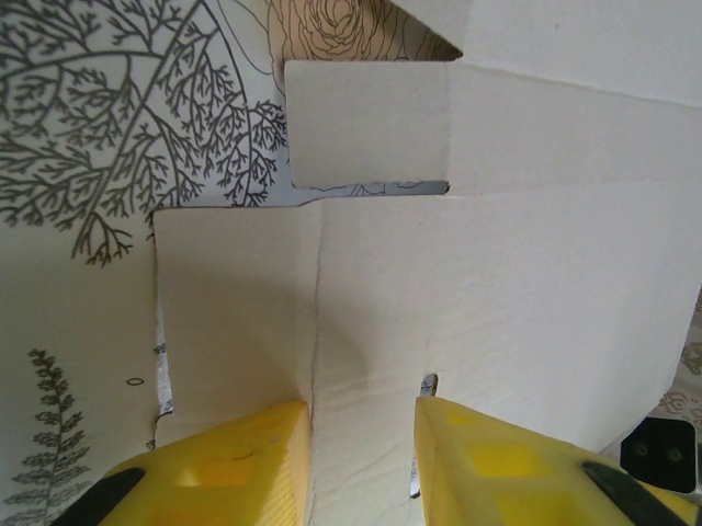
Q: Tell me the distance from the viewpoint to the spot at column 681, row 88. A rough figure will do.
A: Looks like 20 cm.
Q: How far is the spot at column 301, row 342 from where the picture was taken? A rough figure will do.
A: Roughly 10 cm from the viewpoint.
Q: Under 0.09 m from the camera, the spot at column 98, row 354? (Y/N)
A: Y
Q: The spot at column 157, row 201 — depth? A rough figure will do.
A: I'd estimate 7 cm.
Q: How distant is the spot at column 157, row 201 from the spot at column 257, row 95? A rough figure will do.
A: It comes to 3 cm.
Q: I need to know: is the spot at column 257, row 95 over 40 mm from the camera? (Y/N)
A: Y
